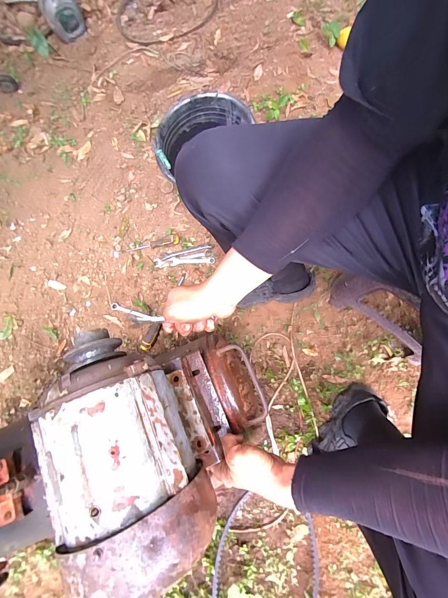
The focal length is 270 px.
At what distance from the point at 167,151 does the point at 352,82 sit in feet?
1.956

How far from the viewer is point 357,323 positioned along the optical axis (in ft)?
2.475

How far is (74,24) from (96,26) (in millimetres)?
94

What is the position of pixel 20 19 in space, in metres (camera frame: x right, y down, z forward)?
(-0.762, -1.043, 1.014)

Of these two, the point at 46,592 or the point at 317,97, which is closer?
the point at 46,592

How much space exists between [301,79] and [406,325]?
858 millimetres

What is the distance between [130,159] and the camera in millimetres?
923

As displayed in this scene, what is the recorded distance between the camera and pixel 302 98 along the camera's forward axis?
89.5 cm

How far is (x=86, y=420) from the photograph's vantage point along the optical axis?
0.278 meters

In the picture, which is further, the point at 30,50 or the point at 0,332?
the point at 30,50

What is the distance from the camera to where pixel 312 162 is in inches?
11.76

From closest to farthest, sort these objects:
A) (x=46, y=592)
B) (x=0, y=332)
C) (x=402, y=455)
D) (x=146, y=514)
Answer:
(x=146, y=514)
(x=402, y=455)
(x=46, y=592)
(x=0, y=332)

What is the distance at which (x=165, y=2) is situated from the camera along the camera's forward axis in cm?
102.4

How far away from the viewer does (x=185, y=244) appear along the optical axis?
2.782ft

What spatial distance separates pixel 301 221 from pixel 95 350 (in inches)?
11.90

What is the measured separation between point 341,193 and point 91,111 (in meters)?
1.026

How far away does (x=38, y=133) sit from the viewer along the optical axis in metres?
0.926

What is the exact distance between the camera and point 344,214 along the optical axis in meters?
0.340

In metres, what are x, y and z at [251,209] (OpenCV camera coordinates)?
(0.037, -0.121, 0.366)

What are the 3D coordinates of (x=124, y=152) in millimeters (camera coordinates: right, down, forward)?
(-339, -499, 927)

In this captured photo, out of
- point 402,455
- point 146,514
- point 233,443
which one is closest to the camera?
point 146,514

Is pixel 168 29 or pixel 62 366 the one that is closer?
pixel 62 366

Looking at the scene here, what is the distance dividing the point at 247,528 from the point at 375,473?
0.545 m
